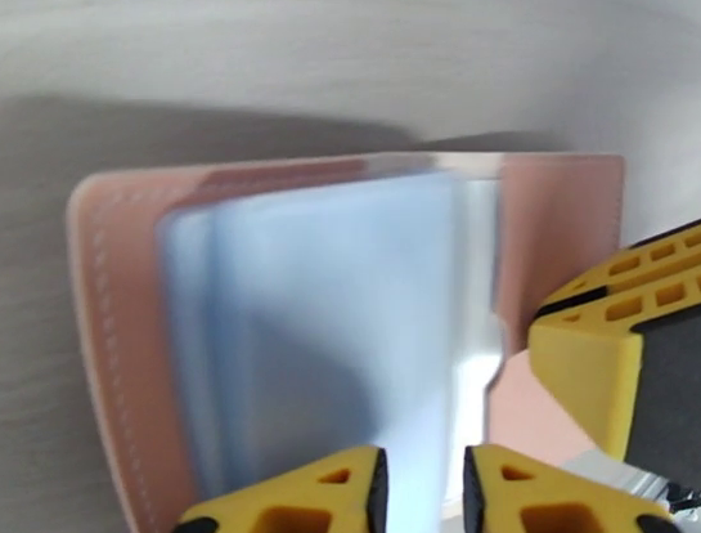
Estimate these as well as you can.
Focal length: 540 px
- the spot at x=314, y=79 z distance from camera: 10.2 centimeters
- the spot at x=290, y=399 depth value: 8.9 centimeters
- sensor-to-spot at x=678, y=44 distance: 19.8 centimeters
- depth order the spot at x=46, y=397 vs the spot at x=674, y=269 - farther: the spot at x=674, y=269
